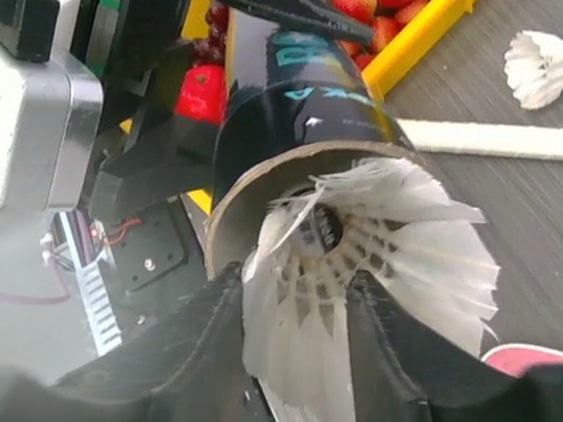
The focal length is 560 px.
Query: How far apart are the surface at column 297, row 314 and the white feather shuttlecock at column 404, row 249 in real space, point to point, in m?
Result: 0.034 m.
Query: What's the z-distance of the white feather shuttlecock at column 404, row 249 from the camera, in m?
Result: 0.149 m.
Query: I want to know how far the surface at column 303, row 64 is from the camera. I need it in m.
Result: 0.186 m.
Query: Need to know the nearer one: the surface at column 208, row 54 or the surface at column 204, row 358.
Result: The surface at column 204, row 358.
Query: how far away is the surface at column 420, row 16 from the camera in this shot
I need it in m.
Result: 0.477 m.
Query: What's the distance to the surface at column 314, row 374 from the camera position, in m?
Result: 0.153 m.
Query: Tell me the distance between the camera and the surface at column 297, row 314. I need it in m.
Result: 0.152 m.
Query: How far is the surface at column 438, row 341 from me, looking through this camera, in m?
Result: 0.092 m.
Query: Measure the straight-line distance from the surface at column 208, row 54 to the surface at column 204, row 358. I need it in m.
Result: 0.492 m.
